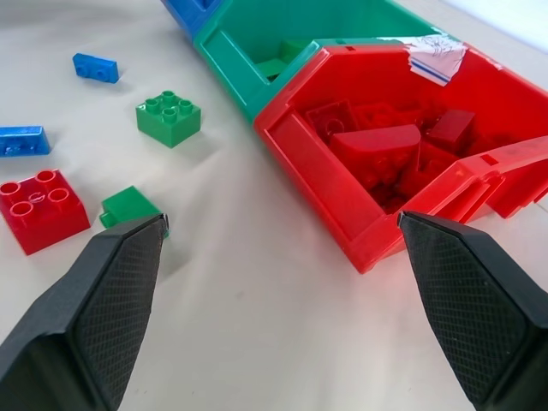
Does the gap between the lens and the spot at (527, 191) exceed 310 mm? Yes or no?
No.
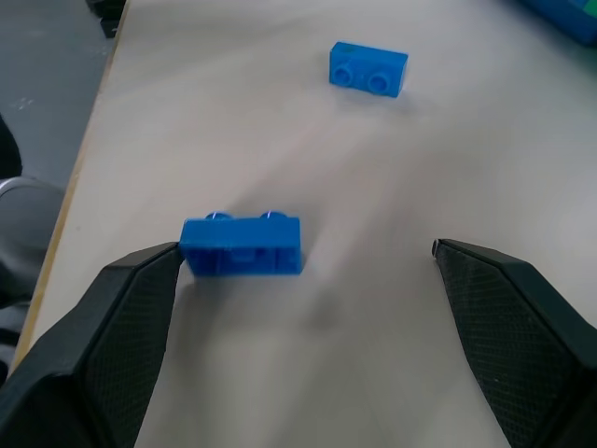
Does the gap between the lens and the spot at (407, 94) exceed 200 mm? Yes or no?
No.
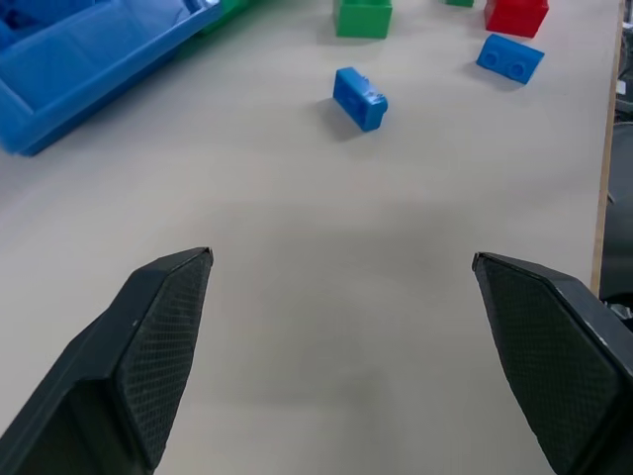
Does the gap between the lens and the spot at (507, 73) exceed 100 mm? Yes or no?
Yes.
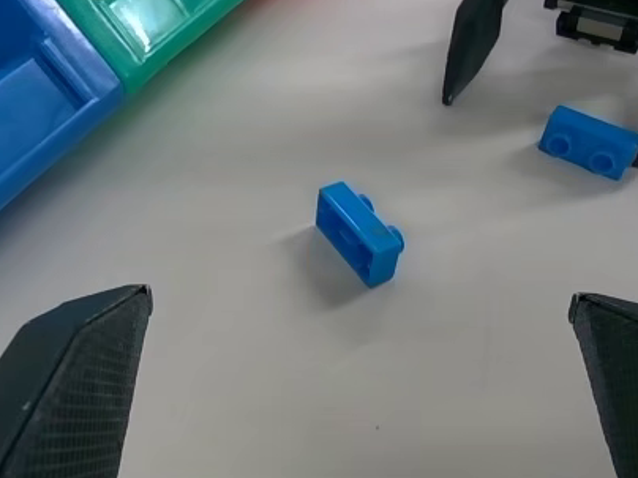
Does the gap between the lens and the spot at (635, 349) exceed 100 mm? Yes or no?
No.
